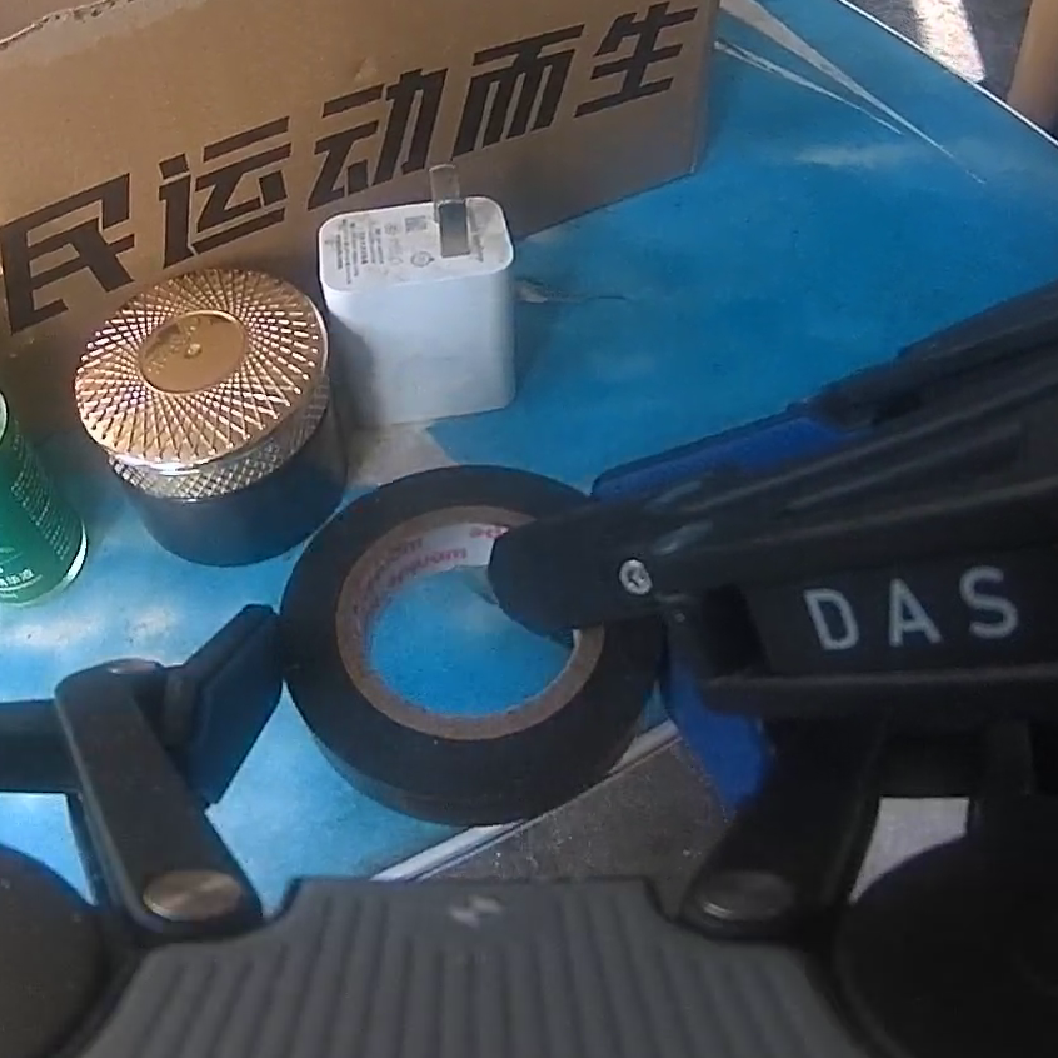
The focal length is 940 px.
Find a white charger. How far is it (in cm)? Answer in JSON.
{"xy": [420, 310], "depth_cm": 21.3}
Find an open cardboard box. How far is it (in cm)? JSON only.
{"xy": [239, 54], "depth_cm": 19.4}
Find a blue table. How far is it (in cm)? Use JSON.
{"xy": [839, 254], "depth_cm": 28.0}
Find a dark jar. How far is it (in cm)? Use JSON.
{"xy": [214, 404], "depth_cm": 19.1}
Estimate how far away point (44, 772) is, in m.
0.09
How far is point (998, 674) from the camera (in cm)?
6.2
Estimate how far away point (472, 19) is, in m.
0.22
